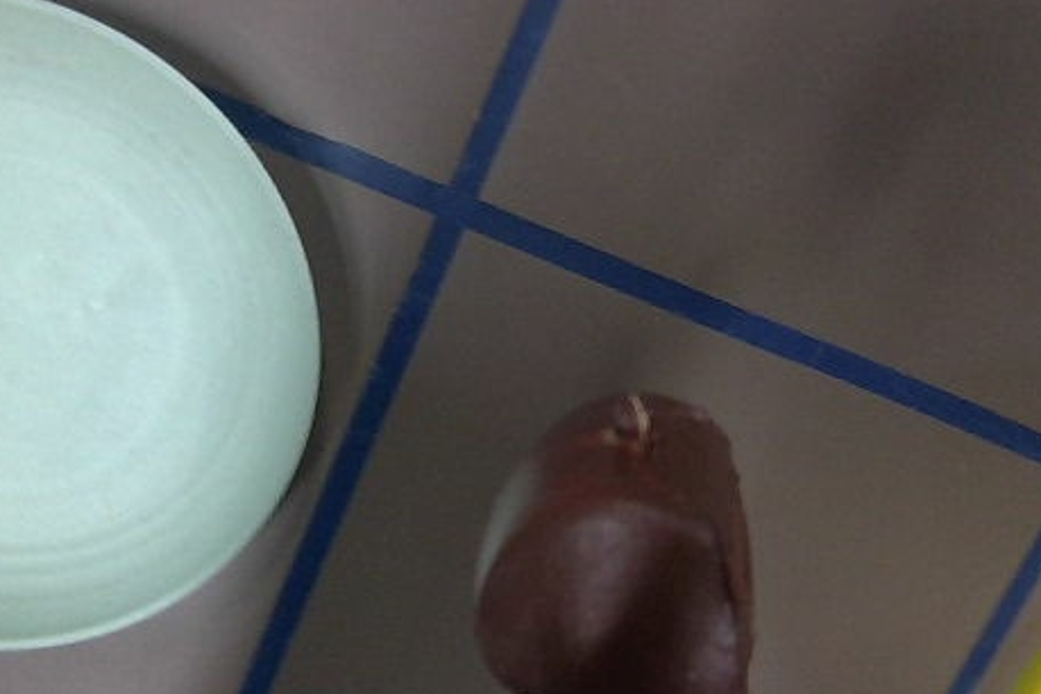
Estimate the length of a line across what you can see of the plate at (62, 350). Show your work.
Real size ≈ 19.5 cm
Edge pixels: (61, 7), (61, 642)
Apparent size = 642 - 7 = 635 px
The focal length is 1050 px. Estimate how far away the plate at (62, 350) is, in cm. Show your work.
Depth = focal length × real size / apparent size = 1050 × 19.5 / 635 = 32.2 cm
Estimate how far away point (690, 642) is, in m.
0.142
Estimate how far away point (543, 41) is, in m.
0.325
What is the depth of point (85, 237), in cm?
32.6
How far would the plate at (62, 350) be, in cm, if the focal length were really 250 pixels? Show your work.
Depth = focal length × real size / apparent size = 250 × 19.5 / 635 = 7.7 cm
